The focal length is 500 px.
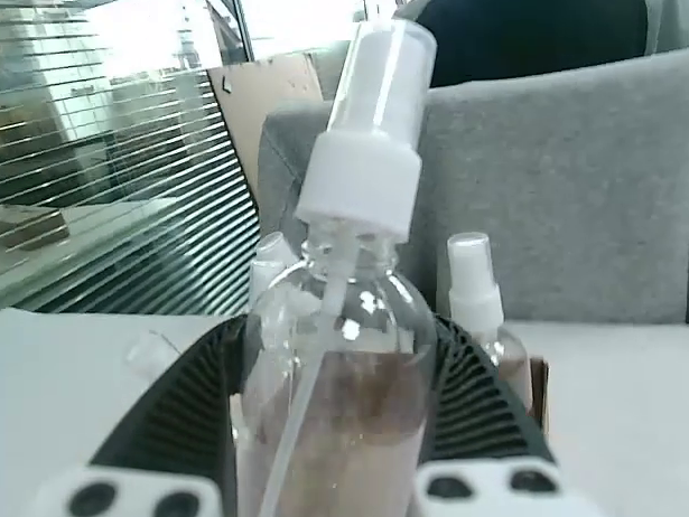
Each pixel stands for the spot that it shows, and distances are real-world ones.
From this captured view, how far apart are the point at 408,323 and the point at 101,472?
2.47 inches

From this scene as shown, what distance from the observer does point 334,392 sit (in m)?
0.11

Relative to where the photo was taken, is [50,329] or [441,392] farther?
[50,329]

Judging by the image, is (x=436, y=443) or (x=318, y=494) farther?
(x=318, y=494)

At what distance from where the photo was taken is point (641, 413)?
299 millimetres

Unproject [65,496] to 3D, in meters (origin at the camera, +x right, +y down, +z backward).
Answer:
(-0.038, 0.032, -0.069)

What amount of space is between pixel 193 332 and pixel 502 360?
0.40 m

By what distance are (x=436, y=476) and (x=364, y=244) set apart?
1.81 inches

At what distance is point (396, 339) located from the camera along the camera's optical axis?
0.354 feet

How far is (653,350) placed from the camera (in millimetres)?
343

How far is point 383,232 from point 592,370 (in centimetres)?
29.8

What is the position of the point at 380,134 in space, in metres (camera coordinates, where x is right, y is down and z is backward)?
(0.007, -0.025, -0.101)

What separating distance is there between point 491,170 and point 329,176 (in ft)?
0.95

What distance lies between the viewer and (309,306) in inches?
4.21

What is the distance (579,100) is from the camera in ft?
1.07

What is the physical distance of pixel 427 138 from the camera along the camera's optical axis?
0.38m

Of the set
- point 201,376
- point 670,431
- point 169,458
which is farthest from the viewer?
point 670,431

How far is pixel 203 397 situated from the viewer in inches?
3.81

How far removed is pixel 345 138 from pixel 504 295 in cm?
32.7

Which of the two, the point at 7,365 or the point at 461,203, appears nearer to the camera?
the point at 461,203

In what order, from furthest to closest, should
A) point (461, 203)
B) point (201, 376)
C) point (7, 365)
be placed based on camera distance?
point (7, 365)
point (461, 203)
point (201, 376)

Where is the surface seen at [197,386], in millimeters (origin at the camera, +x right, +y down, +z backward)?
(-28, 25, -99)

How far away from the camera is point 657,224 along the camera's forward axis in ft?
1.09
